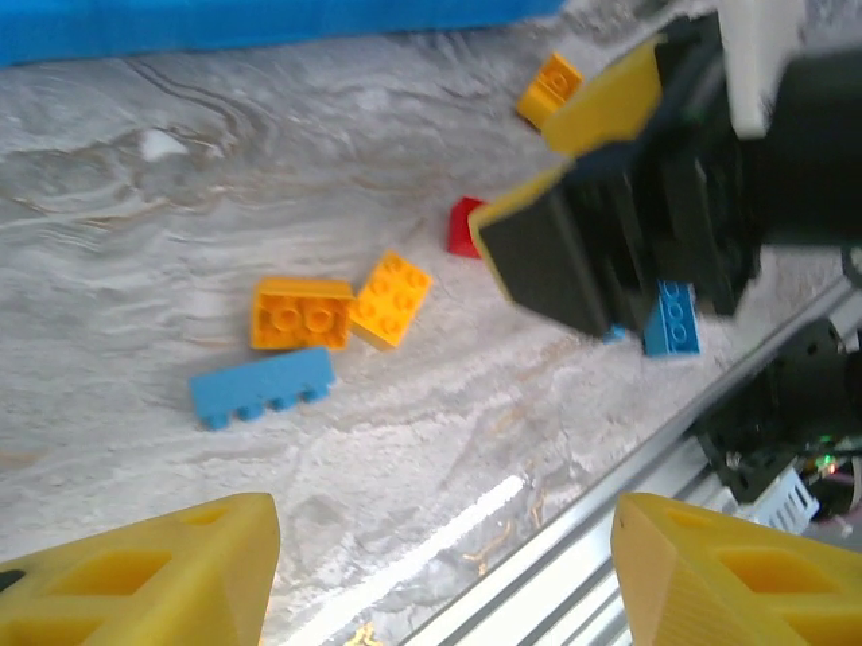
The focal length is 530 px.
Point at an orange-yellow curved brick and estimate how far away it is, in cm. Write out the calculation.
Pixel: (391, 299)
Opposite edges: (367, 340), (410, 264)
Size in pixels = √((410 - 367)² + (340 - 264)²) = 87 px
Real size ≈ 5.0 cm
Distance = focal length · real size / size in pixels = 530 · 5.0 / 87 = 30.5 cm
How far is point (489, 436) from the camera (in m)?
0.316
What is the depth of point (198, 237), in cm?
27.8
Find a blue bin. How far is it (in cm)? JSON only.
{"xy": [41, 30], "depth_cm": 23.4}
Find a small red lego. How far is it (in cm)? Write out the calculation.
Pixel: (459, 245)
Opposite edges: (462, 255), (468, 196)
Size in pixels = √((468 - 462)² + (255 - 196)²) = 59 px
Real size ≈ 3.6 cm
Distance = focal length · real size / size in pixels = 530 · 3.6 / 59 = 32.3 cm
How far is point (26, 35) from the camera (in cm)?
23.3
